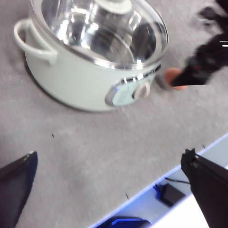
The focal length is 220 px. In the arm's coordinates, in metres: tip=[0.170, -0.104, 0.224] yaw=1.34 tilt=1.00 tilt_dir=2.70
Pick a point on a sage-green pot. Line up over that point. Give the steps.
Sage-green pot: at (69, 81)
Going straight down, the gripper lands at: (62, 218)
Offset right in the picture ≈ -0.024 m, after correcting for the viewing angle (in raw pixels, the point is right of the landing spot)
Offset up in the picture ≈ 0.177 m
Picture right, in the arm's axes = (cos(yaw), sin(yaw)) = (cos(1.34), sin(1.34)) = (0.229, 0.973)
Picture up, in the arm's axes = (-sin(yaw), cos(yaw)) = (-0.973, 0.229)
Move = offset right × picture right + offset up × picture up = -0.024 × (0.229, 0.973) + 0.177 × (-0.973, 0.229) = (-0.178, 0.017) m
New position = tip + move = (0.170, -0.104) + (-0.178, 0.017) = (-0.008, -0.087) m
Length of the move = √((-0.178)² + 0.017²) = 0.179 m
Lined up already (within 0.02 m)? 0.179 ≥ 0.02, so no
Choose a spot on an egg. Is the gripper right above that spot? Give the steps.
Egg: at (173, 77)
Going straight down, the gripper lands at: (62, 218)
Offset right in the picture ≈ 0.206 m
Offset up in the picture ≈ 0.293 m
Picture right, in the arm's axes = (cos(yaw), sin(yaw)) = (cos(1.34), sin(1.34)) = (0.229, 0.973)
Picture up, in the arm's axes = (-sin(yaw), cos(yaw)) = (-0.973, 0.229)
Move = offset right × picture right + offset up × picture up = 0.206 × (0.229, 0.973) + 0.293 × (-0.973, 0.229) = (-0.238, 0.268) m
New position = tip + move = (0.170, -0.104) + (-0.238, 0.268) = (-0.068, 0.164) m
Length of the move = √((-0.238)² + 0.268²) = 0.358 m
Lined up (within 0.02 m)? 0.358 ≥ 0.02, so no
